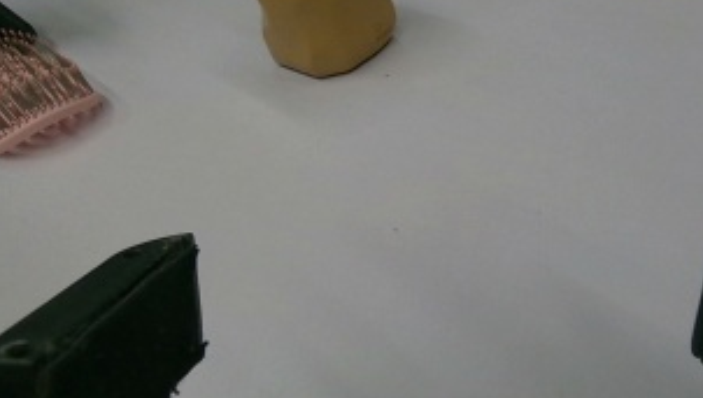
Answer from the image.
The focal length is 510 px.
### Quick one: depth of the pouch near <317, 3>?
28.6 centimeters

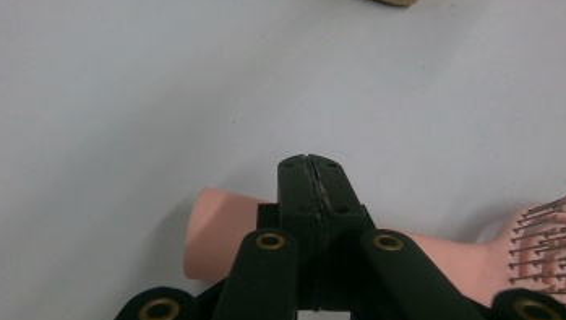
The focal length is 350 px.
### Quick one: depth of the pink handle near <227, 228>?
9.7 centimeters

